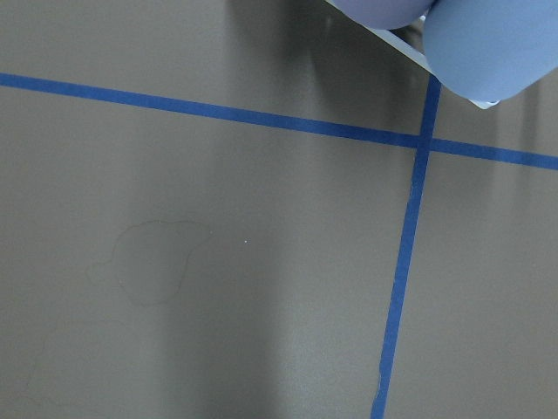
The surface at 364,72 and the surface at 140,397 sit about 316mm from each other.
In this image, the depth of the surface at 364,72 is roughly 312mm.
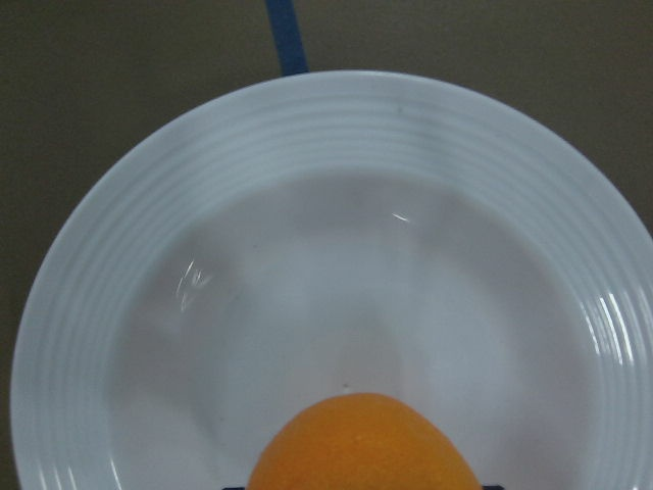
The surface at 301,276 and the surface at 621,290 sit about 105mm from each other.
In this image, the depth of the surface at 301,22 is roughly 178mm.
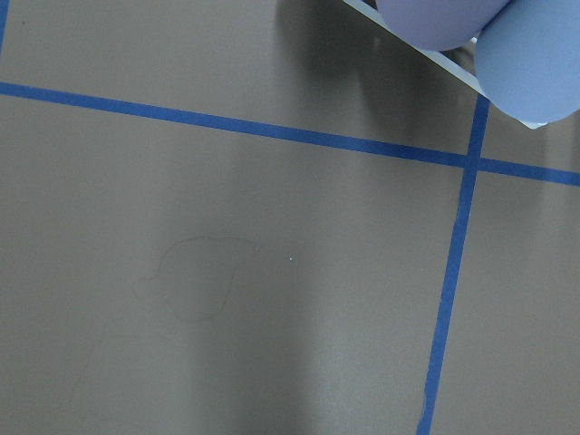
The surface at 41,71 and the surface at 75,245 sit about 148mm from each other.
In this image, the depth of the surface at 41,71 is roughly 348mm.
